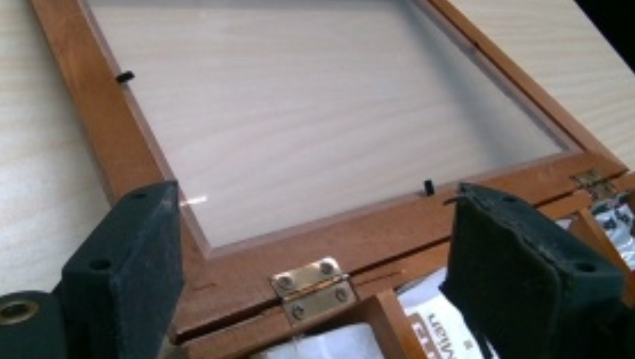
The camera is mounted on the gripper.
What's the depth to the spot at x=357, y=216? 17.2 cm
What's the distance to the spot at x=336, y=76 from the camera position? 27.1 cm
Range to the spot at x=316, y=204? 21.9 cm
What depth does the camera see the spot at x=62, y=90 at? 19.5 cm
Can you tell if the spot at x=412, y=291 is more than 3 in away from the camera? yes
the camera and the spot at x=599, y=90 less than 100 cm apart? yes
